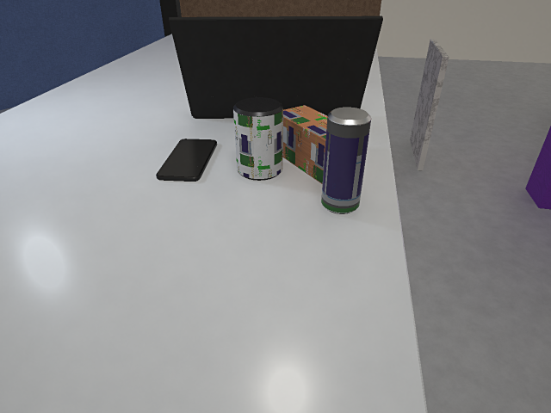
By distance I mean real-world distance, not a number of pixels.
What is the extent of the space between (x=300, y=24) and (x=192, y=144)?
0.903ft

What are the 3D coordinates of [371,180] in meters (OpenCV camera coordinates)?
(0.149, -0.041, 0.614)

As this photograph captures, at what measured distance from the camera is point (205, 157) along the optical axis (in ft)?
2.169

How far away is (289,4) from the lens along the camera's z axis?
1.634 metres

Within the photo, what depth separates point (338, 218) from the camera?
52.9 centimetres

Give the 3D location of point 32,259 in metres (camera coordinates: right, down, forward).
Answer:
(-0.284, 0.062, 0.460)

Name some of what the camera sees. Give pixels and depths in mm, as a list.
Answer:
- can (259, 138): 570 mm
- laptop (275, 60): 714 mm
- phone (187, 160): 653 mm

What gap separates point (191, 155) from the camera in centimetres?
66.9

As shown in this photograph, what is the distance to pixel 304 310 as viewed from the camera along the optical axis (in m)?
0.395

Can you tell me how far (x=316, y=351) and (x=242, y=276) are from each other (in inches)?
4.77

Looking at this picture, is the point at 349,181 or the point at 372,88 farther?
the point at 372,88

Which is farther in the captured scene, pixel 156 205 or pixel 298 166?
pixel 298 166

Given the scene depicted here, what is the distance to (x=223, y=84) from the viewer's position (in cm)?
75.8

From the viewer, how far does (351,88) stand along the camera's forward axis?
772mm

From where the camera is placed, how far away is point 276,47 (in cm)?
69.1

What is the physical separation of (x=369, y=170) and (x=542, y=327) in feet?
4.002

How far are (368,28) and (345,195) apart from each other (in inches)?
12.91

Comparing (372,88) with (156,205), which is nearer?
(156,205)
